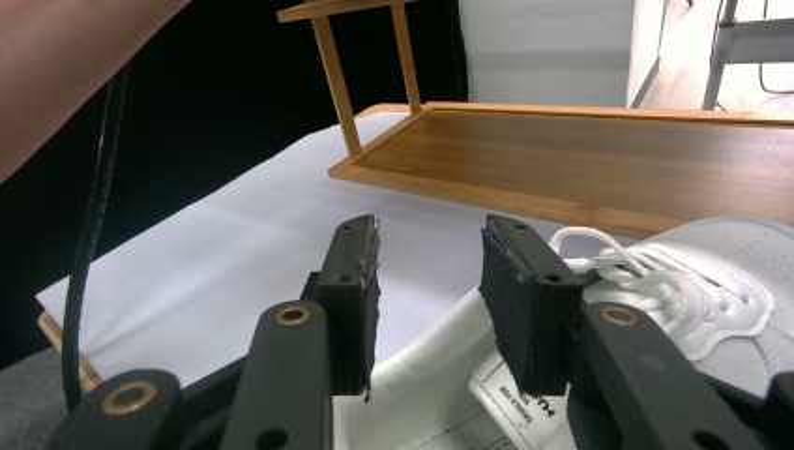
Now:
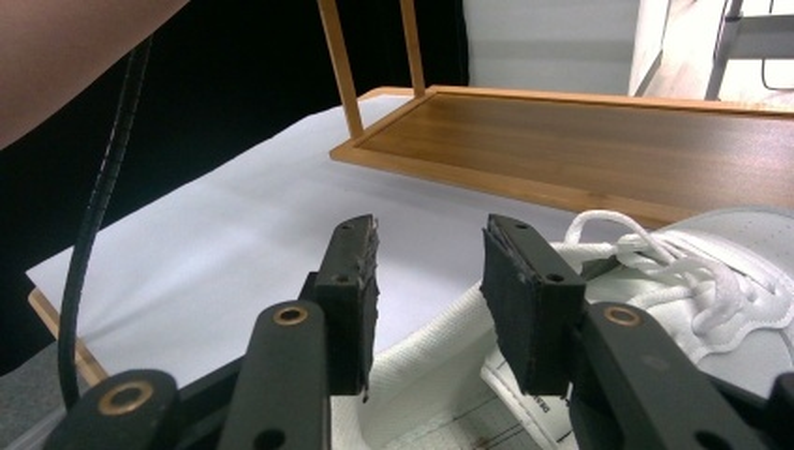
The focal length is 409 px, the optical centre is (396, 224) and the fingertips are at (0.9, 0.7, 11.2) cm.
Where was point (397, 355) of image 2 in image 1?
[393, 365]
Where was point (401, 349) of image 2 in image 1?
[397, 359]
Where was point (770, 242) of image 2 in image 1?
[747, 252]
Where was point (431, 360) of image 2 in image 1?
[421, 374]
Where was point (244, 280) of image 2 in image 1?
[244, 296]
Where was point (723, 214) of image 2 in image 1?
[705, 224]
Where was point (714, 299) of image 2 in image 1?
[680, 310]
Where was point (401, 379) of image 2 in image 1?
[391, 394]
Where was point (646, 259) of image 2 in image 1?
[624, 272]
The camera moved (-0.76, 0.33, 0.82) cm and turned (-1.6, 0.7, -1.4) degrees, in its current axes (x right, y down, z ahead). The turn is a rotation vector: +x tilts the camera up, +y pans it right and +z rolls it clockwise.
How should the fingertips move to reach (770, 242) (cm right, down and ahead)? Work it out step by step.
In image 1: (747, 252)
Lens distortion: small
Without the rotation = (747, 252) rotated by (1.6, -0.7, 1.4) degrees = (737, 249)
Disparity in x = 737 − 770 = -33 px
Pixels from centre = 737 − 396 = 341 px
Depth = (focal length × move right − pixels from centre × move ahead) / disparity = (409 × (-0.76) − 341 × 0.82) / (-33) = (-310.84 − 279.62) / (-33) = -590.46 / (-33) = 17.9 cm
Right of the camera ≈ 16.6 cm
Down from the camera ≈ 0.8 cm
Offset = (right, down, depth) − fingertips = (16.6, 0.8, 17.9) − (0.9, 0.7, 11.2) = (15.7, 0.1, 6.7) cm
If I closed now, would that point be between the fingertips? no
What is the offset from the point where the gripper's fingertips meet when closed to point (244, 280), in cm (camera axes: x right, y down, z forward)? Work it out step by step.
In image 1: (244, 296)
Lens distortion: small
Without the rotation = (244, 296) rotated by (1.6, -0.7, 1.4) degrees = (237, 281)
Disparity in x = 237 − 244 = -7 px, too small to triangulate
Estimated depth ≈ 33.9 cm
Right of the camera = (x − centre x) × depth / focal length = (244 − 396) × 33.9 / 409 = -12.6 cm
Down from the camera = (y − centre y) × depth / focal length = (280 − 224) × 33.9 / 409 = 4.6 cm
Offset = (right, down, depth) − fingertips = (-12.6, 4.6, 33.9) − (0.9, 0.7, 11.2) = (-13.5, 3.9, 22.7) cm
If I closed now, would that point be between the fingertips? no
